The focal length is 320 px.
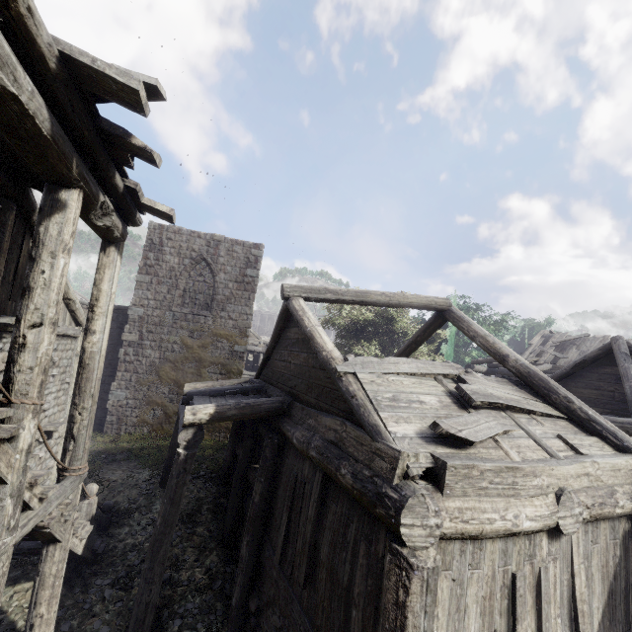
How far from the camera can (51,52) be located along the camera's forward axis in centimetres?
320

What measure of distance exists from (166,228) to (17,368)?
14.4 metres

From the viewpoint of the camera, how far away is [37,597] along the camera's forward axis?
18.5 ft

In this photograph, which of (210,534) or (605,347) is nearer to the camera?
(210,534)

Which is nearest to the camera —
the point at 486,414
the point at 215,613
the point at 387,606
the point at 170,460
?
the point at 387,606

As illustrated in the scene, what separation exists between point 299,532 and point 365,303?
214 inches

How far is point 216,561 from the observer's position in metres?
8.35

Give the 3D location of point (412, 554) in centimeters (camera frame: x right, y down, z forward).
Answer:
(101, 250, 331)

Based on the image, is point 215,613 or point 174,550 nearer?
point 215,613

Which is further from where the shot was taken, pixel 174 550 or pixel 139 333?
pixel 139 333

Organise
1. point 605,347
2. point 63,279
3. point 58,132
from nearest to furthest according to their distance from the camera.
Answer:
point 58,132
point 63,279
point 605,347

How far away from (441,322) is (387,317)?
16.4 m

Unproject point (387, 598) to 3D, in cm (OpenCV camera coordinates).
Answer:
(73, 290, 324)

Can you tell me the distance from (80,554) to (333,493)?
625cm

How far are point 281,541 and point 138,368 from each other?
1281 cm

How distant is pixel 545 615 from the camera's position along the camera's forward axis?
397 centimetres

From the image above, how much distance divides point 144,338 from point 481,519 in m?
16.2

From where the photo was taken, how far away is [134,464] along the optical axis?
12.1 meters

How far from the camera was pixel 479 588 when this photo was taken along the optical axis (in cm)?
371

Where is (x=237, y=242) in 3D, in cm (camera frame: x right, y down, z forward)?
(-436, -409, 1756)

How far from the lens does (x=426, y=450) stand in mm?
4070

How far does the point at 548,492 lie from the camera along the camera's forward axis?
4.32 meters

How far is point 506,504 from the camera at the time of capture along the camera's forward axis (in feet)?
12.9
